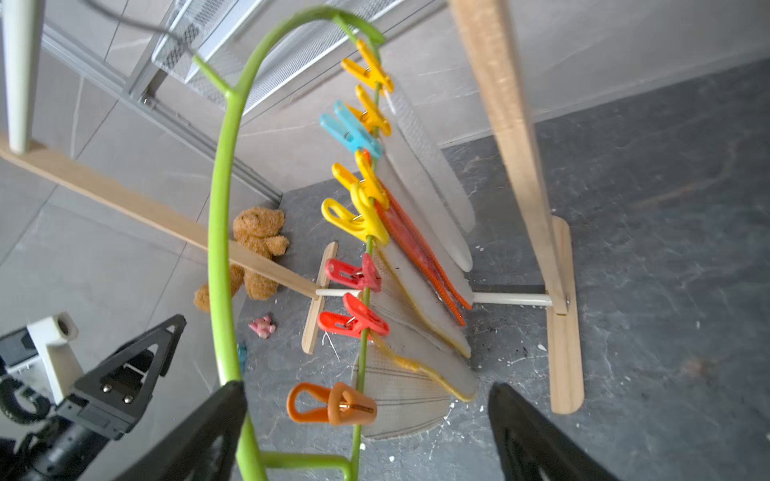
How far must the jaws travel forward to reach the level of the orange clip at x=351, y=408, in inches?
1.1 in
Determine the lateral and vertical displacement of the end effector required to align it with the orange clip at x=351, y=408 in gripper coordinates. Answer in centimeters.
left: 1.1 cm, down: 5.0 cm
